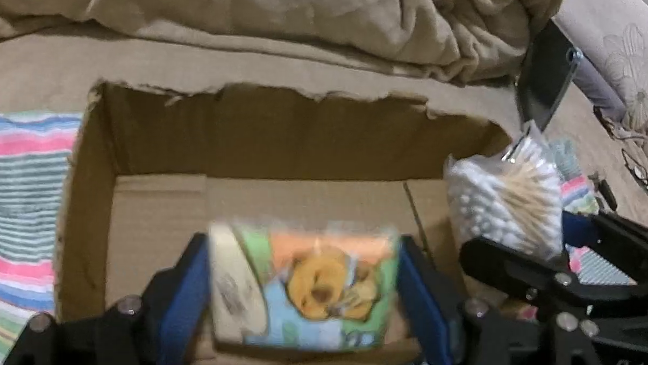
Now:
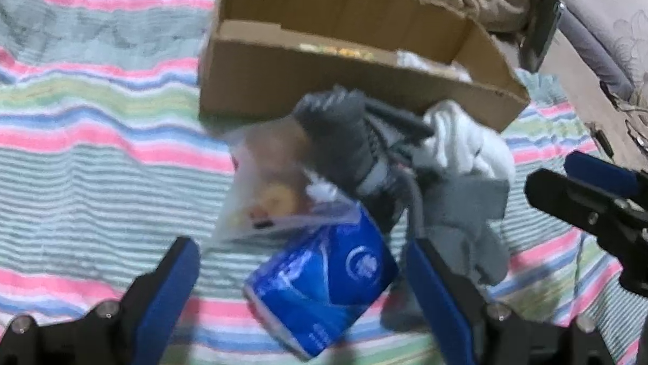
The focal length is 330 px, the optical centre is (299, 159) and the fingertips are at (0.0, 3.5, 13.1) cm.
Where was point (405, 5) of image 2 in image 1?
[404, 119]
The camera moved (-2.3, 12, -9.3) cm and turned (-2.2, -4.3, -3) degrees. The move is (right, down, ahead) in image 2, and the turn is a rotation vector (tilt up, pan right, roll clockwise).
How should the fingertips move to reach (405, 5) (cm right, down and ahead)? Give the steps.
In image 1: (404, 119)
Lens distortion: too large to triangulate
Depth ≈ 27.5 cm
Right of the camera ≈ 9.9 cm
Down from the camera ≈ -14.5 cm
Offset = (right, down, depth) − fingertips = (9.9, -14.5, 27.5) − (0.0, 3.5, 13.1) = (9.9, -18.0, 14.4) cm
Between the fingers? no
